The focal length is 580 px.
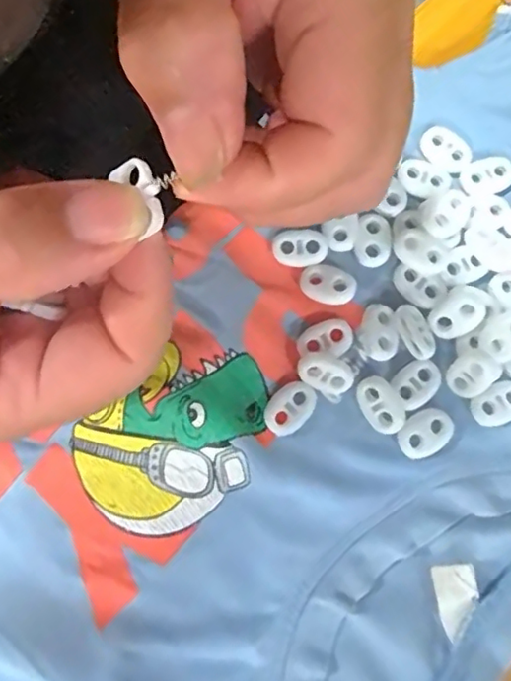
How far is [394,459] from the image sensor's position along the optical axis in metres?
0.23

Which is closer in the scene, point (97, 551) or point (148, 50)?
point (148, 50)

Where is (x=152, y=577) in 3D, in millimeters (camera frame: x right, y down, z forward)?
(-39, 88, 223)

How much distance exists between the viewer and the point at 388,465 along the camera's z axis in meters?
0.23

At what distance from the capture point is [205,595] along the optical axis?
8.80 inches

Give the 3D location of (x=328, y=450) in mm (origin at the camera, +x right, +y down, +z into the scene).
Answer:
(28, 42, 228)

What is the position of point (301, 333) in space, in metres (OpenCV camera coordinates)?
(0.018, -0.003, 0.233)

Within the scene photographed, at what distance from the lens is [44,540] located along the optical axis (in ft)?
0.73

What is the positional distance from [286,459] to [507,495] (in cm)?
8.5

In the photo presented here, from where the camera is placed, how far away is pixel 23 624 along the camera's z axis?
21.5cm

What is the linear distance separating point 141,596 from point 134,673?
2.4 centimetres

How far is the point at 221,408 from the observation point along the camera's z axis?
22.2cm

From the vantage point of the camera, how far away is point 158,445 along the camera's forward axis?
0.23m

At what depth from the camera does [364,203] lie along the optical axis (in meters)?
0.14

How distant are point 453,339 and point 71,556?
0.17m

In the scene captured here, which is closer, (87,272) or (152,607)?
(87,272)

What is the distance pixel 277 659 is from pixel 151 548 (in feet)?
0.20

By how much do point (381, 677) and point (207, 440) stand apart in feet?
0.34

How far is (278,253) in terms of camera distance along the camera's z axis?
233 millimetres

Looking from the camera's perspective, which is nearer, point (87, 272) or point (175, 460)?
point (87, 272)

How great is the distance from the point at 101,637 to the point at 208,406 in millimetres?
90
